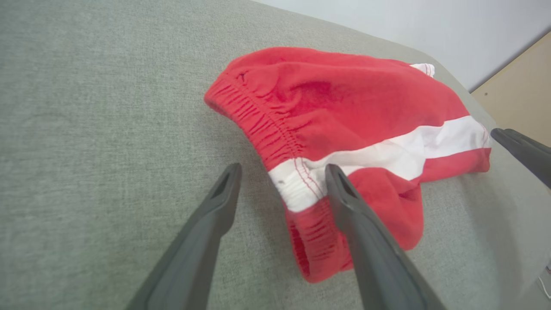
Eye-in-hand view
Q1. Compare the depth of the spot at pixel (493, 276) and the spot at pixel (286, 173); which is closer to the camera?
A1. Weighing the spot at pixel (493, 276) against the spot at pixel (286, 173) for camera distance, the nearer is the spot at pixel (286, 173).

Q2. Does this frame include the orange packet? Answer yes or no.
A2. no

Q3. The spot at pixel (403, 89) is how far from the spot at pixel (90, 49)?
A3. The spot at pixel (403, 89) lies at a distance from the spot at pixel (90, 49) of about 9.0 inches.

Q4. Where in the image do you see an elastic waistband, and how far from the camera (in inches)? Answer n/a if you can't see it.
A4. (258, 124), 4.2 inches

